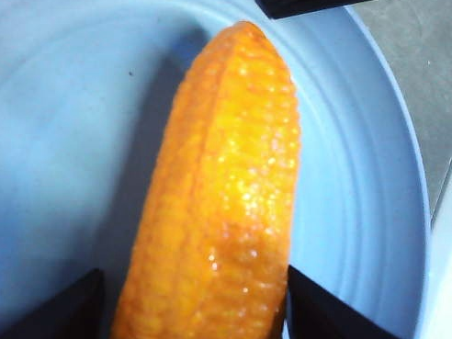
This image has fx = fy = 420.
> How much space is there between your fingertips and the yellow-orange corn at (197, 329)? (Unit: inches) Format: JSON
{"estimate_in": 1.2}
